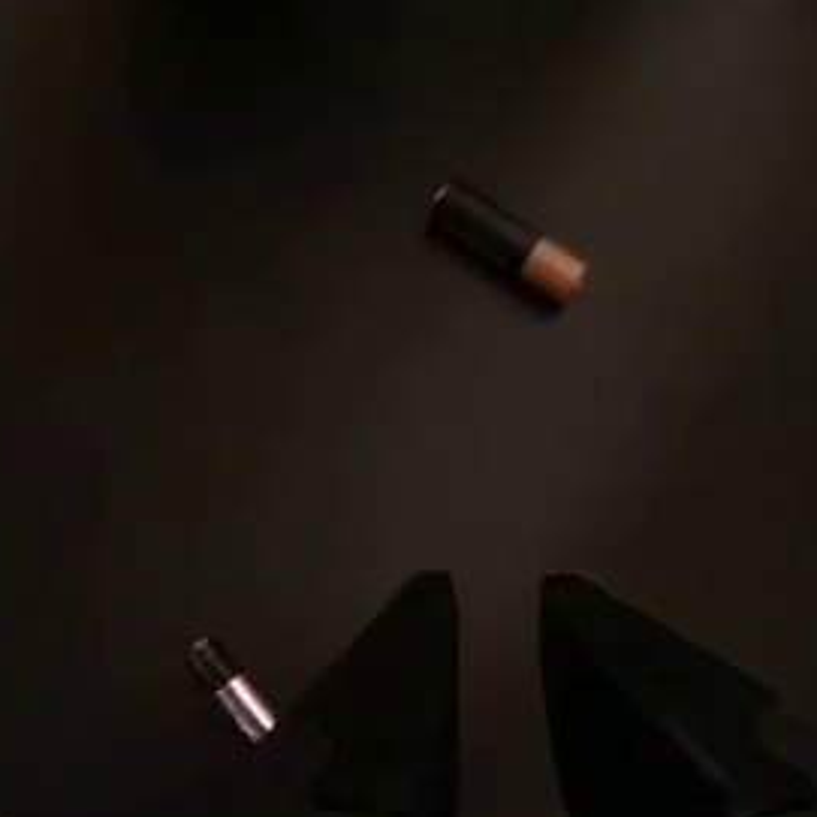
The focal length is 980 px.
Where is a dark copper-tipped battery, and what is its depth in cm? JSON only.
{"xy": [507, 242], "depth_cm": 29.1}
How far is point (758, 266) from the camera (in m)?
0.31
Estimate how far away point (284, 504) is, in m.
0.27
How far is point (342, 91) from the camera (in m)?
0.31
